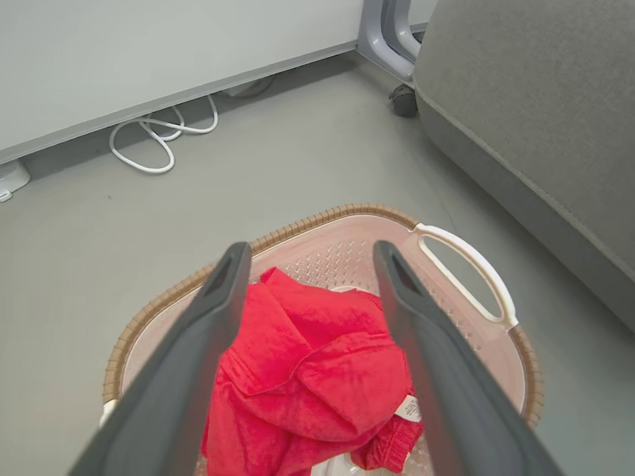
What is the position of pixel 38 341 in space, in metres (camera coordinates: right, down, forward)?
(-0.335, 0.125, 0.382)

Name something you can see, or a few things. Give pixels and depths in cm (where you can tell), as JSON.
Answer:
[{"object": "looped white cable", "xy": [163, 136]}, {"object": "basket", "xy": [321, 217], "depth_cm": 30.1}, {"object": "red clothing", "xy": [321, 376], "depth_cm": 26.9}]

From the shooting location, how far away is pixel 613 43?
261 millimetres

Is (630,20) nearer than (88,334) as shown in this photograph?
Yes

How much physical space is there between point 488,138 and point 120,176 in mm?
558

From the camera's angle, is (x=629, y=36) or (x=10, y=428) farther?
(x=10, y=428)

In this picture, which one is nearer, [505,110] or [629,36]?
[629,36]

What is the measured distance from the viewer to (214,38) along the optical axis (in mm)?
492

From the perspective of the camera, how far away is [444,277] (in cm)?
29.9

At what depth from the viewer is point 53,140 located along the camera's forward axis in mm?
471

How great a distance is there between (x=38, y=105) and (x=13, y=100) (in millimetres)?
28

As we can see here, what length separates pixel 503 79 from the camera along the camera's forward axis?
1.179 ft

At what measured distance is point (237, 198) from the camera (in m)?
0.510

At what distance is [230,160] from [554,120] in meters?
0.460

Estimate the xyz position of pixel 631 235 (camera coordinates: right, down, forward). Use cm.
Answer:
(31.0, -0.3, 30.3)

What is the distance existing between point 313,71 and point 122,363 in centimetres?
68.8

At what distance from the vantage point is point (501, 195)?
17.54 inches

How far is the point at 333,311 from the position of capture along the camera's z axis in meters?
0.306
